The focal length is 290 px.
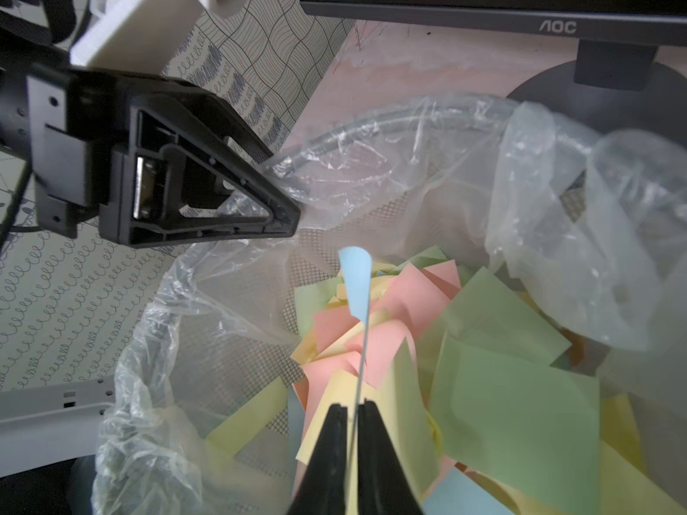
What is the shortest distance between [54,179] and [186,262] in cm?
5.9

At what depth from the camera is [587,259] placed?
93 millimetres

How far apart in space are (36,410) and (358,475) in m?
0.338

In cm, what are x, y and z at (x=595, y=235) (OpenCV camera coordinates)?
(7.7, -0.6, 8.9)

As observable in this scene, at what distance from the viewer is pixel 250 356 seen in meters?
0.194

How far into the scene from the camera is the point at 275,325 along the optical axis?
0.204m

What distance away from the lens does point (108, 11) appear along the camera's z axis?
115mm

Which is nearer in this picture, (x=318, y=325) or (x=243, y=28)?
(x=318, y=325)

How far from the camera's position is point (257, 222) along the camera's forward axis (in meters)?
0.152

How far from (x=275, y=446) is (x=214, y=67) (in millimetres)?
559

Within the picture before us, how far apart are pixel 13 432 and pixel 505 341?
0.371 metres

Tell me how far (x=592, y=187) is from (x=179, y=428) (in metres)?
0.199

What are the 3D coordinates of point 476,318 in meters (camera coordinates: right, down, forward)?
(0.069, 0.029, 0.151)

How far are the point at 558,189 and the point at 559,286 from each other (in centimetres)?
3.4

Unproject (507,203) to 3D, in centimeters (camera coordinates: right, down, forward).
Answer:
(6.1, -1.9, 10.7)

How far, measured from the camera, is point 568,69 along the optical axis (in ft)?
1.148

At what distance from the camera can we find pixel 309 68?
0.645m

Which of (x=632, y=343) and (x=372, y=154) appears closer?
(x=632, y=343)

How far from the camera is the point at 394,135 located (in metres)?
0.124

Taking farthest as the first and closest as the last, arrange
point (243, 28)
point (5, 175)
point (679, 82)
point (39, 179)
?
1. point (243, 28)
2. point (5, 175)
3. point (679, 82)
4. point (39, 179)

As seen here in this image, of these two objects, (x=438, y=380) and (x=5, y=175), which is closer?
(x=438, y=380)

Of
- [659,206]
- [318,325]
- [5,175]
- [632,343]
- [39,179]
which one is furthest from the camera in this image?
[5,175]

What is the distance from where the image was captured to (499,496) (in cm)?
12.8
